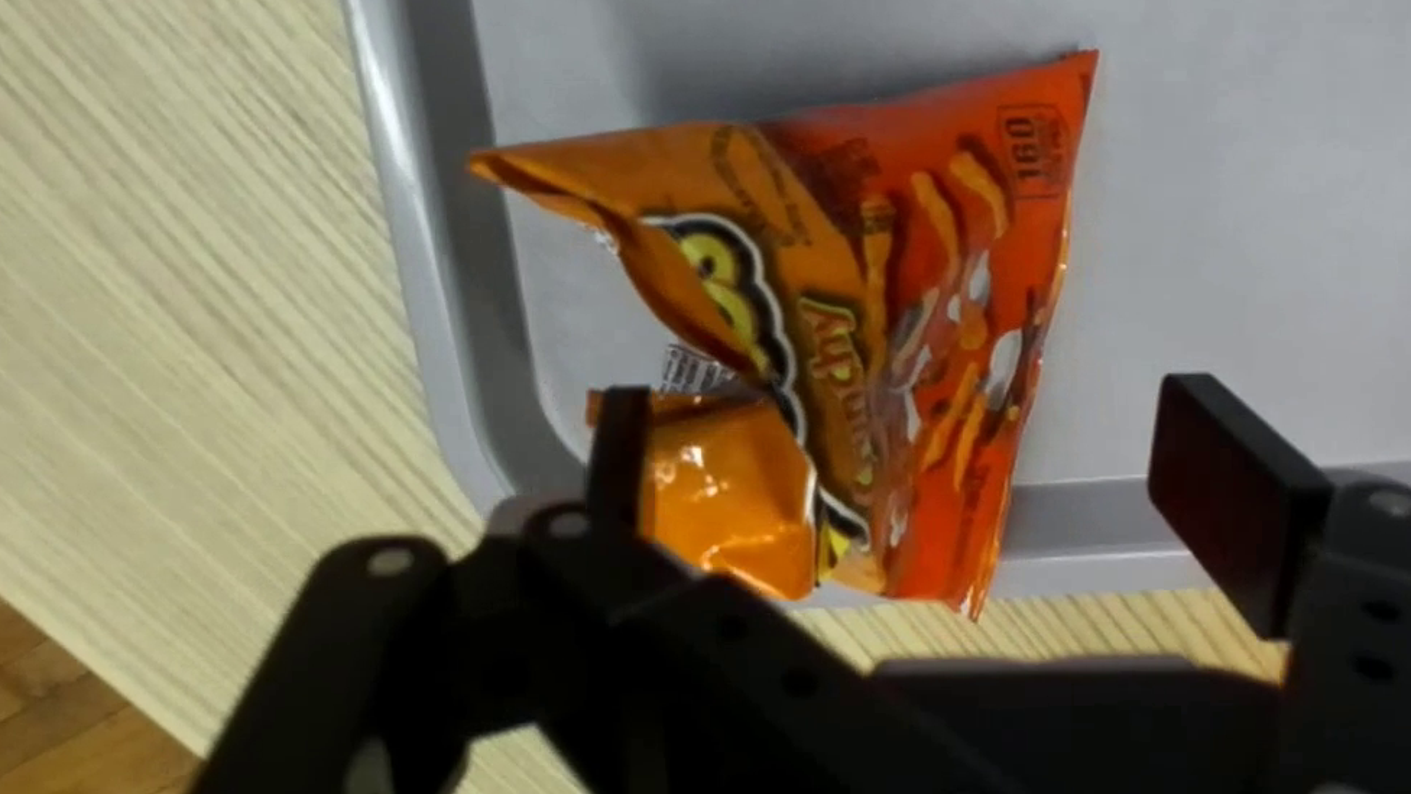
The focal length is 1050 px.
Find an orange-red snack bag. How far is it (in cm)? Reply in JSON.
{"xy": [839, 235], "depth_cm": 16.2}
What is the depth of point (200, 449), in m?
0.250
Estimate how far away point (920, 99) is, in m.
0.187
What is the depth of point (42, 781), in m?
1.273
